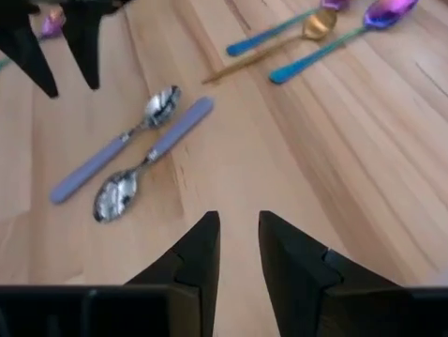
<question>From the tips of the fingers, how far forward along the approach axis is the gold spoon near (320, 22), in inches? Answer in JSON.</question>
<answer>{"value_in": 11.7}</answer>
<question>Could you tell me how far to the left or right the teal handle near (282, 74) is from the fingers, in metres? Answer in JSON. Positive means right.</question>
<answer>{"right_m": 0.064}</answer>
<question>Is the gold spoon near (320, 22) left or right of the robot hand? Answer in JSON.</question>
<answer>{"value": "right"}</answer>
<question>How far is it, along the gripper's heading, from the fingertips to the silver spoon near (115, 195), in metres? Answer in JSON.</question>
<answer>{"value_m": 0.155}</answer>
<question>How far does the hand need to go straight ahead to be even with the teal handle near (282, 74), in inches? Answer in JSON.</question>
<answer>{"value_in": 10.1}</answer>
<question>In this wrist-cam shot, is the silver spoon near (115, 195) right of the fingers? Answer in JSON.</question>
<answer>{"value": false}</answer>
